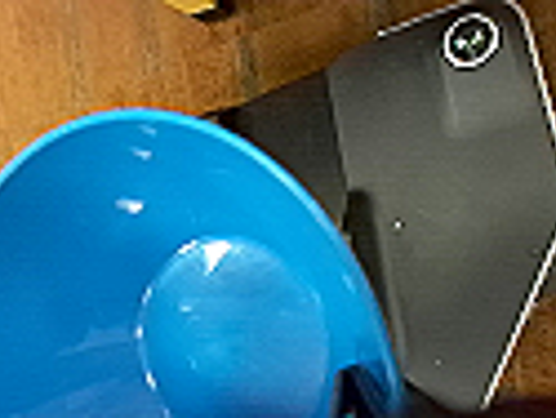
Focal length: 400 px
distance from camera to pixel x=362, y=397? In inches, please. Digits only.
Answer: 4.2
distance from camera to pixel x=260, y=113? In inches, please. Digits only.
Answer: 24.7
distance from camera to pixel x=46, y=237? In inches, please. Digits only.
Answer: 6.5
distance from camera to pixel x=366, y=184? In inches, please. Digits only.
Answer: 18.8
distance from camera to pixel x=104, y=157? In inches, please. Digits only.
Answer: 5.8
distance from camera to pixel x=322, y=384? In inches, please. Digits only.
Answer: 6.0
